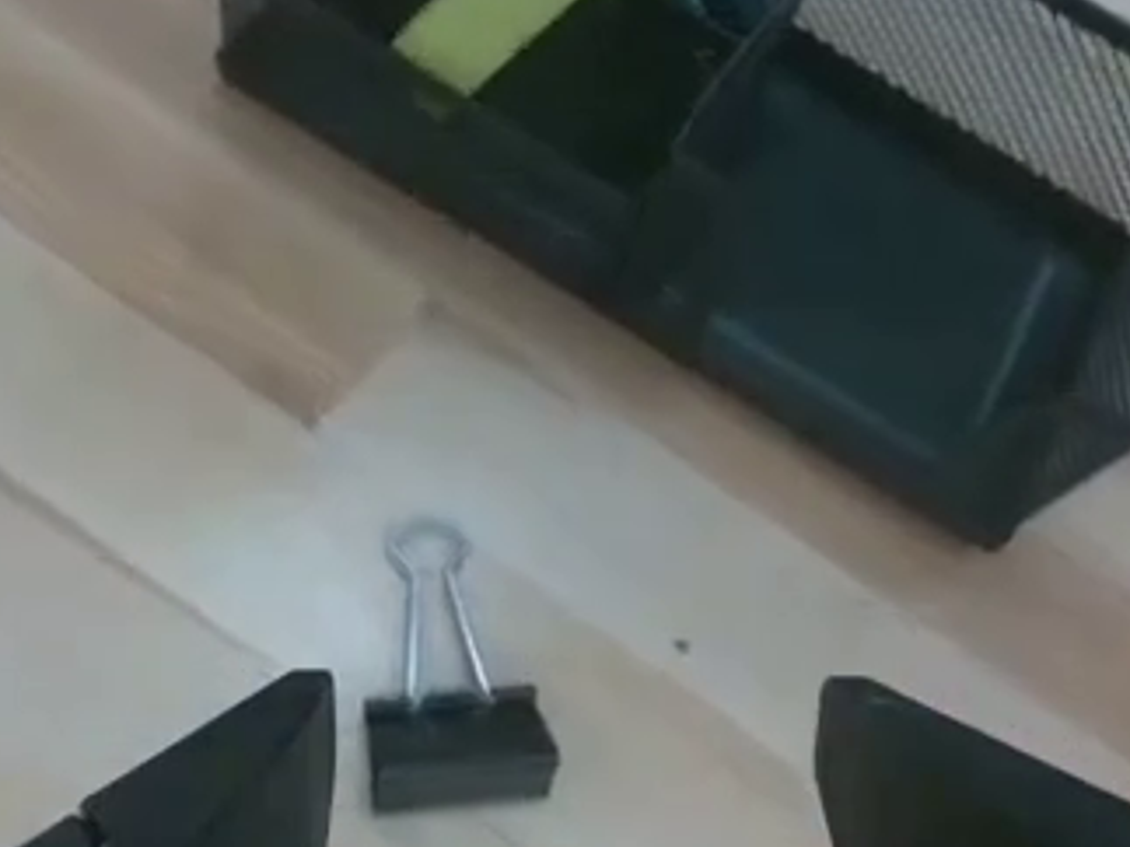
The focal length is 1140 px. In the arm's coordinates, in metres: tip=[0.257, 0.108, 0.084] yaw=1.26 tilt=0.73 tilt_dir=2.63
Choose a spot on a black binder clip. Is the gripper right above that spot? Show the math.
Black binder clip: at (463, 729)
Going straight down, the gripper lands at: (428, 823)
Error right in the image ≈ 0.006 m
Error up in the image ≈ 0.015 m
Image right, in the arm's axes = (cos(yaw), sin(yaw)) = (cos(1.26), sin(1.26)) = (0.306, 0.952)
Image up, in the arm's axes = (-sin(yaw), cos(yaw)) = (-0.952, 0.306)
Move = error right · image right + error up · image up = 0.006 · (0.306, 0.952) + 0.015 · (-0.952, 0.306) = (-0.012, 0.010) m
Target = tip + move = (0.257, 0.108) + (-0.012, 0.010) = (0.245, 0.118) m
Distance to move = √((-0.012)² + 0.010²) = 0.016 m
Lined up (within 0.02 m)? 0.016 < 0.02, so yes
